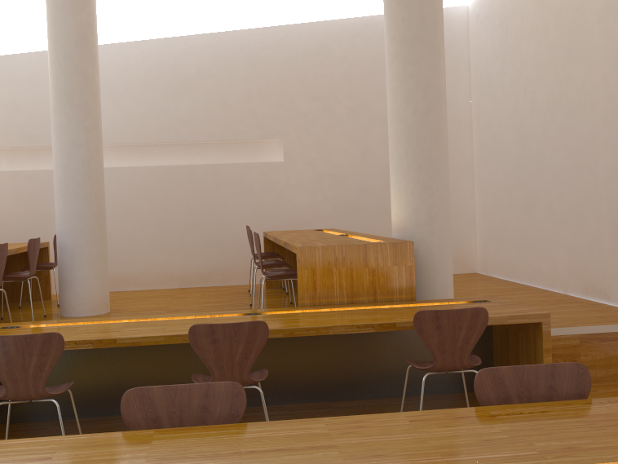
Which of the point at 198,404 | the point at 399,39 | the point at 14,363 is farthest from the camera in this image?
the point at 399,39

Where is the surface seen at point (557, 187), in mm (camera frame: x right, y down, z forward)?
(2206, -393, 6500)

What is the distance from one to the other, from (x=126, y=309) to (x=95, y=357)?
2118mm

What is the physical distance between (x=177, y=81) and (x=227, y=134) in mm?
802

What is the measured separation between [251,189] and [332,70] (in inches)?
64.9

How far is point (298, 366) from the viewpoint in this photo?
4.56 meters

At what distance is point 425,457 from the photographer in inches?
71.8

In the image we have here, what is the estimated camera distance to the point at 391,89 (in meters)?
5.21

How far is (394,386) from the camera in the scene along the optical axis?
4.64m

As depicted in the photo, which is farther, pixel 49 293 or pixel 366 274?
pixel 49 293

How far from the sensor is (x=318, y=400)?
4.58 m

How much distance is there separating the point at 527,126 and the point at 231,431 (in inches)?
225

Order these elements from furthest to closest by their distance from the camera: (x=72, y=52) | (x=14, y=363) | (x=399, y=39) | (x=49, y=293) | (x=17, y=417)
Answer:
(x=49, y=293) → (x=72, y=52) → (x=399, y=39) → (x=17, y=417) → (x=14, y=363)

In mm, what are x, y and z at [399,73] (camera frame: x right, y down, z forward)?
(640, -1125, 5145)

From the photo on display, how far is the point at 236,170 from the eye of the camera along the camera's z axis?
321 inches

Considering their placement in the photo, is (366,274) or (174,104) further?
(174,104)

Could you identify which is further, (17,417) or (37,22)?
(37,22)

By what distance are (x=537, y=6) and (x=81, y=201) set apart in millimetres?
4477

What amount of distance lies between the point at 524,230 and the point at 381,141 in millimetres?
2007

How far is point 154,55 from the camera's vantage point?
314 inches

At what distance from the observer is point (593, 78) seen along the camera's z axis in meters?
5.81

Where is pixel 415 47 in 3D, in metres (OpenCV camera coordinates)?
(0.75, -1.30, 5.09)

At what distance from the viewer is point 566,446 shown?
6.13 ft
